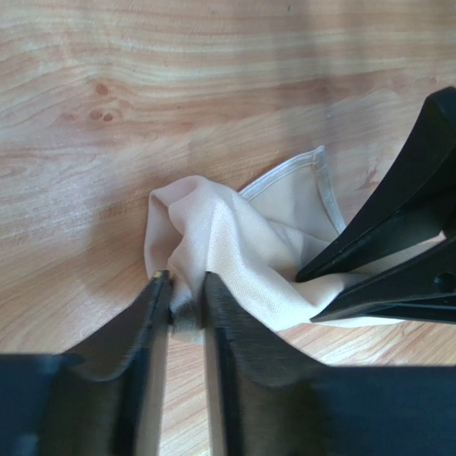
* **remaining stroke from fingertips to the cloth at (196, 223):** 0.9 inches
